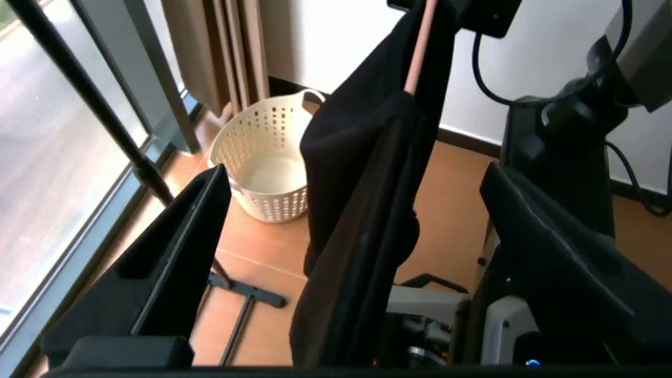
Checking: how far is the spot at column 69, row 293 from my camera right now? In meters, please. No need to be exact. Number only.
1.1
Judge whether the spot at column 128, row 211 lies more than 1 m away from the camera. Answer yes or no.
Yes
What's the z-distance of the spot at column 365, row 38 from the camera? In meters, please. No need to be exact. Number only.
1.3
Please tell me the depth of the spot at column 287, row 266 as seen from the camera. In meters, please. No need to be exact. Number only.
1.3
Depth estimate for the spot at column 162, row 81, please. In meters, please. No need to be exact. Number only.
1.2
Does the gap between the lens and the spot at column 276, row 117 exceed 0.5 m? Answer yes or no.
Yes
Camera-to-spot at column 151, row 107 range? In meters, please. No need to be exact. Number only.
1.3
distance the spot at column 128, row 211 and the spot at column 365, row 38
In meters, please. No need to be exact. Number only.
1.1
